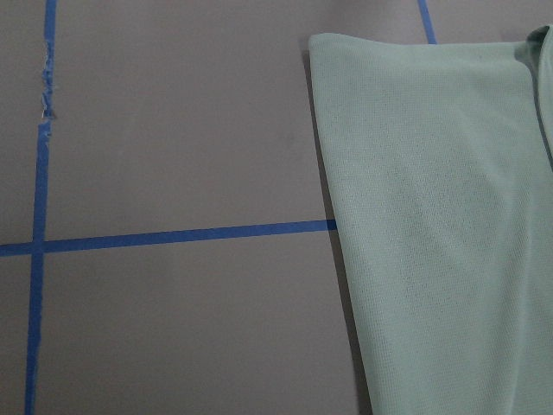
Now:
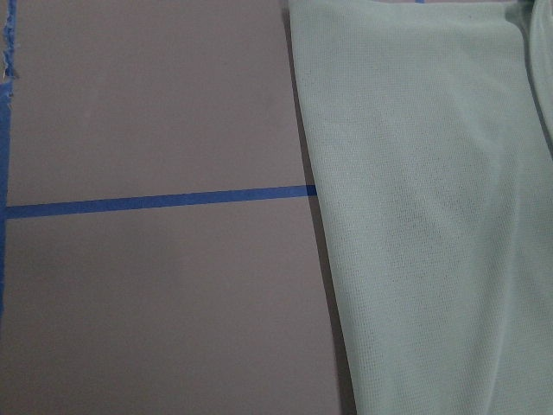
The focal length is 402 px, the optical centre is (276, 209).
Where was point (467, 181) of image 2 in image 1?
[480, 215]
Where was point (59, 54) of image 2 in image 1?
[94, 95]
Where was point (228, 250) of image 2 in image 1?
[252, 283]
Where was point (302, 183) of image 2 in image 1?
[323, 218]
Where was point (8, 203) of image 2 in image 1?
[45, 238]
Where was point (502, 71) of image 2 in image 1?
[512, 109]
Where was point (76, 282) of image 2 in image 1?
[109, 313]
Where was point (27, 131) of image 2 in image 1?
[63, 169]
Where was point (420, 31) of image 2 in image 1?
[433, 71]
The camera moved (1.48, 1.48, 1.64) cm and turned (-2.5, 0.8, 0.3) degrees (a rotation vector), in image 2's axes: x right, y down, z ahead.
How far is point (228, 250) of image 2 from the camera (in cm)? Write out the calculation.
Same point in image 1: (252, 283)
Lens distortion: small
Without the rotation = (252, 283) rotated by (2.5, -0.8, -0.3) degrees = (247, 265)
Parallax in x = 247 - 228 = 19 px
Pixels from centre = 247 - 276 = -29 px
Depth = (focal length · move right - pixels from centre · move ahead) / parallax = (402 · 1.48 - (-29) · 1.64) / 19 = (594.96 - (-47.56)) / 19 = 642.52 / 19 = 33.8 cm
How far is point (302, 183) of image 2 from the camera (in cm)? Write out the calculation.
Same point in image 1: (323, 218)
Lens distortion: small
Without the rotation = (323, 218) rotated by (2.5, -0.8, -0.3) degrees = (317, 200)
Parallax in y = 200 - 183 = 17 px
Pixels from centre = 200 - 209 = -9 px
Depth = (focal length · move down - pixels from centre · move ahead) / parallax = (402 · 1.48 - (-9) · 1.64) / 17 = (594.96 - (-14.76)) / 17 = 609.72 / 17 = 35.9 cm
